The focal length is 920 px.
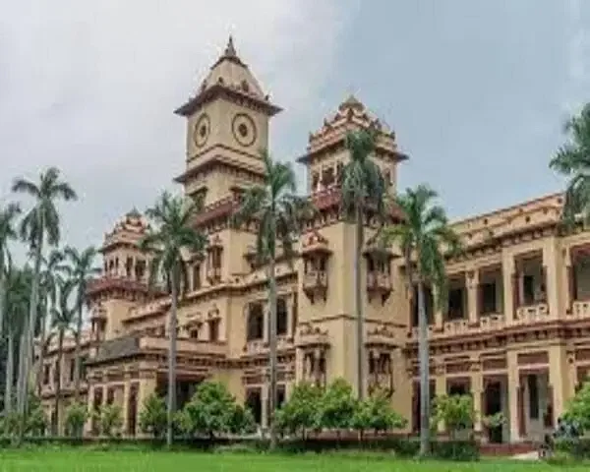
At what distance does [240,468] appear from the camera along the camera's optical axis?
28203 millimetres

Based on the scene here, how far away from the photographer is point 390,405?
47000 millimetres

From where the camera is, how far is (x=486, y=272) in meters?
47.0

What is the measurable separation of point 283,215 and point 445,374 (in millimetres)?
11717

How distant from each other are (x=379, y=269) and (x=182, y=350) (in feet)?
48.2

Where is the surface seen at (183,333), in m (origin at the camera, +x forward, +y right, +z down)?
(63.38, -7.72, 6.77)

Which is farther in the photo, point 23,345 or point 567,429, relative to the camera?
point 23,345

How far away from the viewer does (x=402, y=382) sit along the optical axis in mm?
49094

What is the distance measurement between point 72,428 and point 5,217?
15.1 metres

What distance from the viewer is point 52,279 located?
224 ft

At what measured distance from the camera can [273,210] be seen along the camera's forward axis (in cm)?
4566

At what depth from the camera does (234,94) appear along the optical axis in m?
64.6

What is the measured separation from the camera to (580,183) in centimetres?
3512

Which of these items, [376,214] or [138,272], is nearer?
[376,214]

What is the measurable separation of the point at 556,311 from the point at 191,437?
20178 mm

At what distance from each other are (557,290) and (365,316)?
10737 millimetres

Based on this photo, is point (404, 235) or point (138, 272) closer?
point (404, 235)

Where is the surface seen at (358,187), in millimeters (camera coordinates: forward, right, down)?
(43844, 3036, -2330)

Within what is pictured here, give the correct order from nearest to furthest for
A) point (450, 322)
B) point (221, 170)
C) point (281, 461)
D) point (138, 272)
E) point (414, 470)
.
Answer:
point (414, 470) → point (281, 461) → point (450, 322) → point (221, 170) → point (138, 272)

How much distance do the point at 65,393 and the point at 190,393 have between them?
2188cm

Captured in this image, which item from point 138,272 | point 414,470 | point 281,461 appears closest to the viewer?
point 414,470

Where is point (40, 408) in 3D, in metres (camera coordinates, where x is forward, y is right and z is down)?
(68.88, -19.11, 12.98)

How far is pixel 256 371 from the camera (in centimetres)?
5706
